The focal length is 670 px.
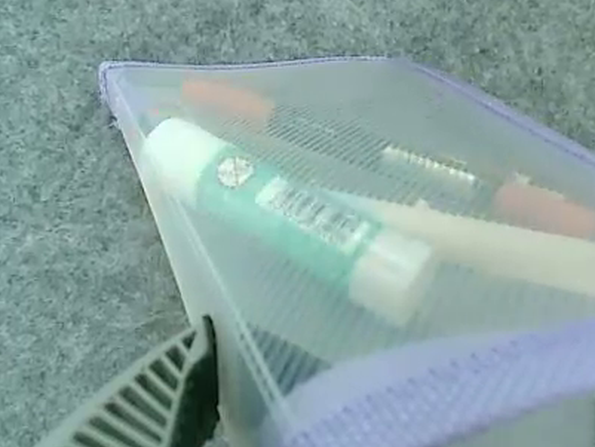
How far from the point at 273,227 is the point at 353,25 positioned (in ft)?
0.498

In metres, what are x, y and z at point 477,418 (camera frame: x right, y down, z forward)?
(0.024, 0.026, 0.091)

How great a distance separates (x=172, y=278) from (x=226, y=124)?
0.079m

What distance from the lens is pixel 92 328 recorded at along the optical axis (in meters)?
0.254

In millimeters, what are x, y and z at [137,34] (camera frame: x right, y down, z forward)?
(-62, -73, 259)

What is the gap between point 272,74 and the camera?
0.263 meters

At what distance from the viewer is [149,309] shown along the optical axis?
260 millimetres

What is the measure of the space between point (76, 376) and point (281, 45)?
0.154 m

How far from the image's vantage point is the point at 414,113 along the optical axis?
0.822ft

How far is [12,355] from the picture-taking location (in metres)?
0.246

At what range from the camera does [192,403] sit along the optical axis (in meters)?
0.112

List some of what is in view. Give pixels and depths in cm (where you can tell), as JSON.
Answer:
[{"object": "orange-capped marker", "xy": [226, 101], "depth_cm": 23.0}, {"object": "cream pen", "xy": [554, 266]}, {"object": "white-and-green glue stick", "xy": [293, 222], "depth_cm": 16.4}]

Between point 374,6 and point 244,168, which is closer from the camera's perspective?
point 244,168

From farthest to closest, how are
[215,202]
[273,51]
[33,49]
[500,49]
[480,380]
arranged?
[500,49] > [273,51] > [33,49] > [215,202] > [480,380]

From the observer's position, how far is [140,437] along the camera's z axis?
0.097m

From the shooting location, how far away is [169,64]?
260mm

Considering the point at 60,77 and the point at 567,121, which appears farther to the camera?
the point at 567,121

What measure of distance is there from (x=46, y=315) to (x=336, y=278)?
5.66 inches
